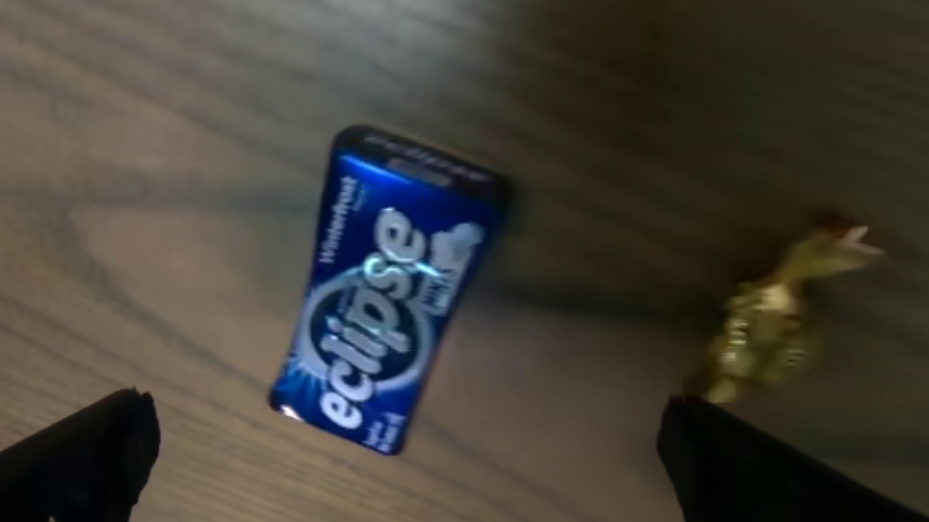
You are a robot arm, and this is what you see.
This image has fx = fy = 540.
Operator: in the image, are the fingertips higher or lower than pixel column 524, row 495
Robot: Higher
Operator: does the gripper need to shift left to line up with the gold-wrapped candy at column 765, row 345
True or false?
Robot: False
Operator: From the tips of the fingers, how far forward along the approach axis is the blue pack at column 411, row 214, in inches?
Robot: 1.1
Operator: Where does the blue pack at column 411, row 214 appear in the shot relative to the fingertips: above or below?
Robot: Above
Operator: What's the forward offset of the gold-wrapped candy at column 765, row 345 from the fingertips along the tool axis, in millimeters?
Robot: 21
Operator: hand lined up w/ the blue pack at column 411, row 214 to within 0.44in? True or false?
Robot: False
